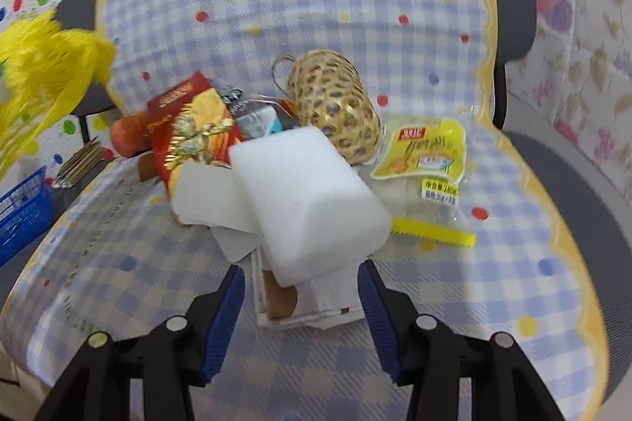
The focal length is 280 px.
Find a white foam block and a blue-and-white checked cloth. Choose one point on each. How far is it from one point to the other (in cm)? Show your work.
White foam block: pixel (318, 219), depth ≈ 12.3 cm
Blue-and-white checked cloth: pixel (301, 404), depth ≈ 11.2 cm
Gap in the image plane ≈ 9.4 cm
Depth gap = 12.3 - 11.2 = 1.1 cm
Total distance = √(gap in the image plane² + depth gap²) = √(9.4² + 1.1²) = 9.5 cm
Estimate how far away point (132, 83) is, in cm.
34.2
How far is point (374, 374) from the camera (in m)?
0.119
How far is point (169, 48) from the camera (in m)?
0.302
